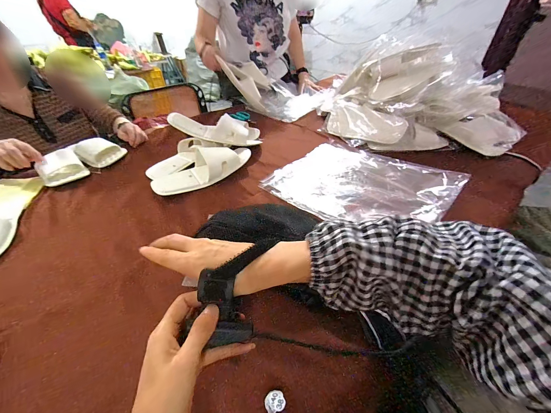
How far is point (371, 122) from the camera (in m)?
0.742
